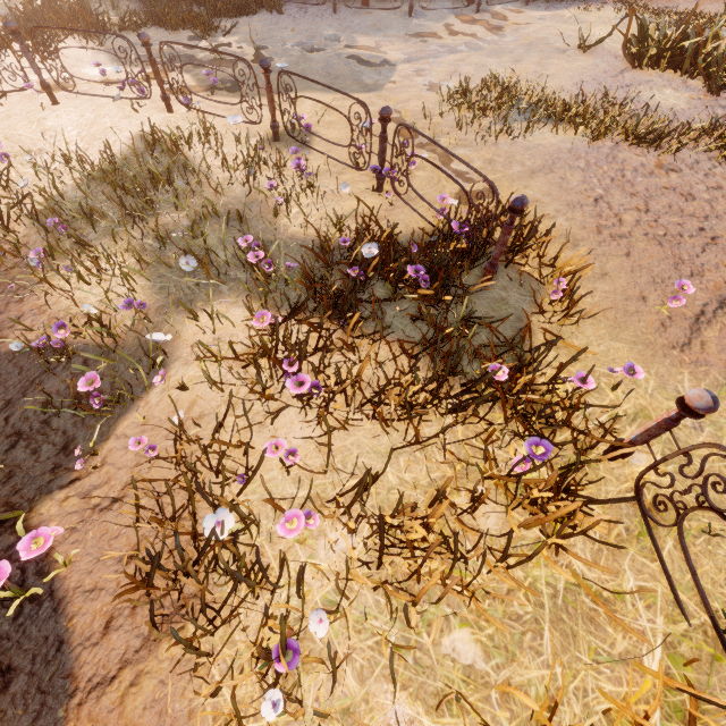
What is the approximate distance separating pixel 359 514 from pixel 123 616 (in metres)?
1.46

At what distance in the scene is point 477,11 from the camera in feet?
32.7

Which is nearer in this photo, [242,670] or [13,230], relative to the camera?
[242,670]

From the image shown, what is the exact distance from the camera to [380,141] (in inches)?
167

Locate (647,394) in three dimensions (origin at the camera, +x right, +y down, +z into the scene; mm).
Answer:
(2433, 267, 3107)

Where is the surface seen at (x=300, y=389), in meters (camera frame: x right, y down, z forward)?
(-0.47, 0.20, 2.69)

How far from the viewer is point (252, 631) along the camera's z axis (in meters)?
1.97

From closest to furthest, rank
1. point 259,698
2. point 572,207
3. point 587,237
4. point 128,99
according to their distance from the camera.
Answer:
point 259,698, point 587,237, point 572,207, point 128,99

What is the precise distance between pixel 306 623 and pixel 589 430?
7.91 feet

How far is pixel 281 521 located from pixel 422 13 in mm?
13187

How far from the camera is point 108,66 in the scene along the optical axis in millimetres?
7059

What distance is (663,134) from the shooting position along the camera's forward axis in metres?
5.56

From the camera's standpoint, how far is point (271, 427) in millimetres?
2965

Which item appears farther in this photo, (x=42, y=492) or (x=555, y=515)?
(x=42, y=492)

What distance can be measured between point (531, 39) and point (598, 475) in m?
10.7

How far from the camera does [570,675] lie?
1.85 m

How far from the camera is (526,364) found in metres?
2.97

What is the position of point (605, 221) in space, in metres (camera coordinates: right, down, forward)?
(3.07, -1.79, 4.60)

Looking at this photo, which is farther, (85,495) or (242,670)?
(85,495)

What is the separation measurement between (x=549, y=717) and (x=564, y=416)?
1.94m

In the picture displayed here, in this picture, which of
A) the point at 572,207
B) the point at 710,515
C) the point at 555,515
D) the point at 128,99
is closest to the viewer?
the point at 555,515

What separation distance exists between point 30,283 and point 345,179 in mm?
3969

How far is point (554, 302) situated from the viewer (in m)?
3.62
